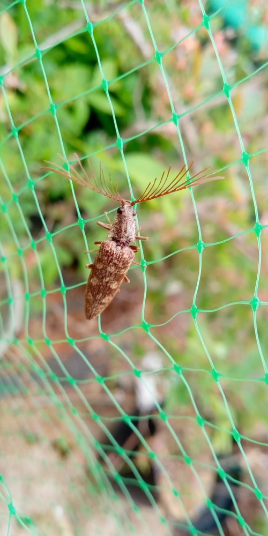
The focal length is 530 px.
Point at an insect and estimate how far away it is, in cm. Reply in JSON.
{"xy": [120, 230], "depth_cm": 12.2}
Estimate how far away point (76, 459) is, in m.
0.167
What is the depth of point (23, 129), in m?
0.148
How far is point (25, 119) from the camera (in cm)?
14.5
